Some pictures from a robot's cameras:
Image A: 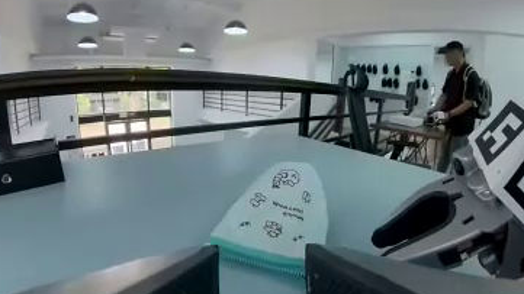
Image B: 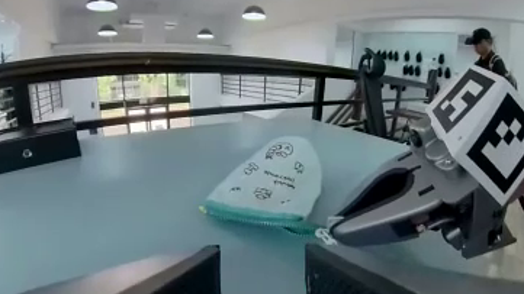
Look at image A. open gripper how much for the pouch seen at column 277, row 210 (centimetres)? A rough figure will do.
12 cm

